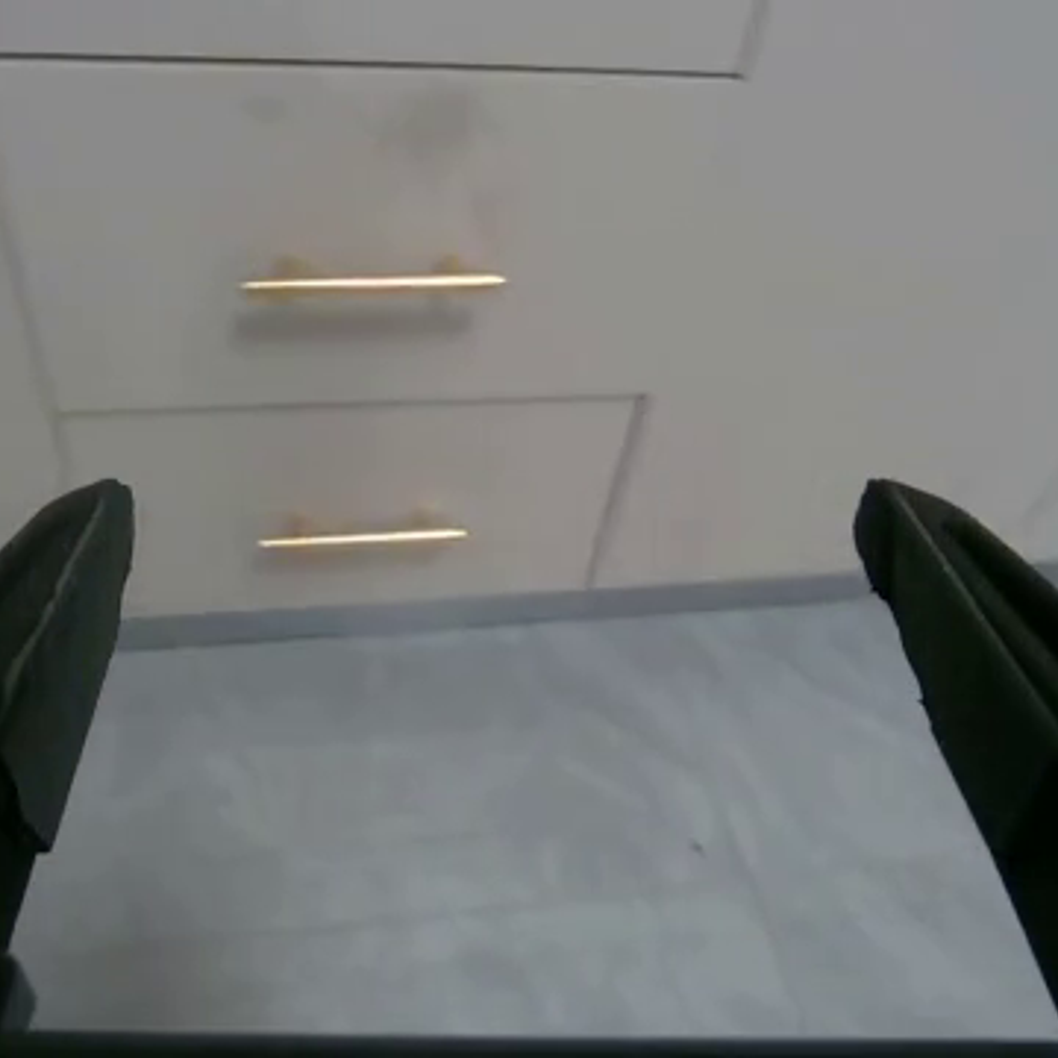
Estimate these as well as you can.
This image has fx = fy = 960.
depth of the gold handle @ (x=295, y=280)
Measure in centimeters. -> 58.3 cm.
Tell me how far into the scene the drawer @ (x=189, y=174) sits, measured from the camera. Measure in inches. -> 20.7 in.
